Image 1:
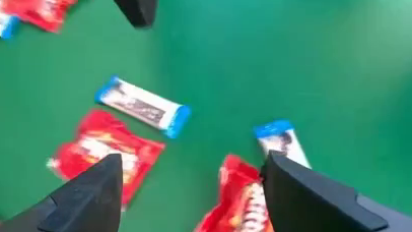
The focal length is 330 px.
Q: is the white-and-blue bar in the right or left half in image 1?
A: Left.
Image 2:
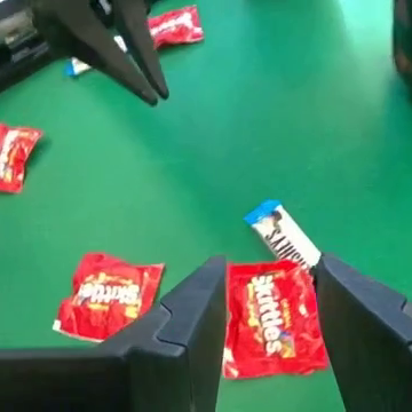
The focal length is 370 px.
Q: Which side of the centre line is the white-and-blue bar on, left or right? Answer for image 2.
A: Right.
